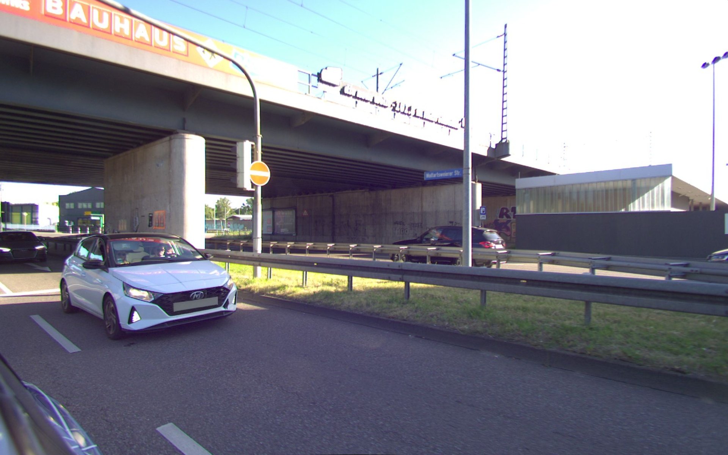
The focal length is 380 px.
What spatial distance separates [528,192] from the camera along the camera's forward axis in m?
25.5

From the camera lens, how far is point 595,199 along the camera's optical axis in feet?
91.7

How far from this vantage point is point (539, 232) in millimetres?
24602

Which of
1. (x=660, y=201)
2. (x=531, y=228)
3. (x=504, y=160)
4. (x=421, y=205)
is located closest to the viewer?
(x=660, y=201)

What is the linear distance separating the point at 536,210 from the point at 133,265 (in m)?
24.3

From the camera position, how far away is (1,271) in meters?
14.2

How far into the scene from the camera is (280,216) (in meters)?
41.1

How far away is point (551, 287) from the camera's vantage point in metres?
4.49

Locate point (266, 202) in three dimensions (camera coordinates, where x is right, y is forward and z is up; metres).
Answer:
(-10.39, 42.73, 2.62)

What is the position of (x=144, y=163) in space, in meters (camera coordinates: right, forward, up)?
(-8.90, 15.72, 2.55)

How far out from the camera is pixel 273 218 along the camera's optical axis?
137ft

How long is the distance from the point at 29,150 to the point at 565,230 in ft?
98.5

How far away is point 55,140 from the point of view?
16003 millimetres

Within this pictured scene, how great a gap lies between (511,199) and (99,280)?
3894 cm

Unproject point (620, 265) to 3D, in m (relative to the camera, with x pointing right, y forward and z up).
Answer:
(4.96, 7.15, -0.73)

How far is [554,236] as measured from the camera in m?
24.1

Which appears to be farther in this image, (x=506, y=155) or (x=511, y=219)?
(x=511, y=219)

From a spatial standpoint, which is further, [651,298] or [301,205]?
[301,205]

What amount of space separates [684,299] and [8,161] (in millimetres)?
28832

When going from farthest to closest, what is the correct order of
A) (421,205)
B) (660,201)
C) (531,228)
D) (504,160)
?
(421,205) → (504,160) → (531,228) → (660,201)

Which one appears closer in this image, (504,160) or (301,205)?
(504,160)

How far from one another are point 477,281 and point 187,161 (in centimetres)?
1234

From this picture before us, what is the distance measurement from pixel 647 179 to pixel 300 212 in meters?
28.5
